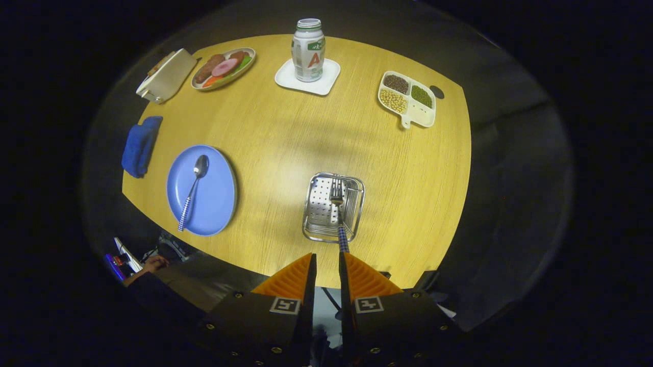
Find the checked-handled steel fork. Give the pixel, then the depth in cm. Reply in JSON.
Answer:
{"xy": [337, 201], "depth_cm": 29.9}

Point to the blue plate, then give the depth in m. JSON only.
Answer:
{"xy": [214, 201], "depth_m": 0.291}

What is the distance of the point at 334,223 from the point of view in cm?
31.1

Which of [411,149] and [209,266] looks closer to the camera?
[411,149]

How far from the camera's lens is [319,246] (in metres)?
0.33

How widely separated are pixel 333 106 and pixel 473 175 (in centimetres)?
43.8

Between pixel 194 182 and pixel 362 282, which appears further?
pixel 194 182

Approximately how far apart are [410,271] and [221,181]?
0.51 meters

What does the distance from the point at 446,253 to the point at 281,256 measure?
0.44 meters

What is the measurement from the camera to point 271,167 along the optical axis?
1.017ft

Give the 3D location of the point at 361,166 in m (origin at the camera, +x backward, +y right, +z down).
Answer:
(-0.325, 0.062, -0.053)

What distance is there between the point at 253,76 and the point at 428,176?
51.6 cm

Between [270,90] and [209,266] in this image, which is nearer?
[270,90]

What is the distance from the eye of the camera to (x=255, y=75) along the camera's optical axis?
293mm

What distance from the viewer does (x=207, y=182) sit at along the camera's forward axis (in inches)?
11.40

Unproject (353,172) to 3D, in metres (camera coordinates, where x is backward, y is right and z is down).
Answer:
(-0.323, 0.046, -0.039)

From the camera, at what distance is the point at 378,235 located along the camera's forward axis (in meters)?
0.33

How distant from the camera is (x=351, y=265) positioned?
117mm

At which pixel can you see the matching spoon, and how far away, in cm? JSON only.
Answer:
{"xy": [193, 189], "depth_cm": 28.5}

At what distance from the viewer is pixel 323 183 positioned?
310mm
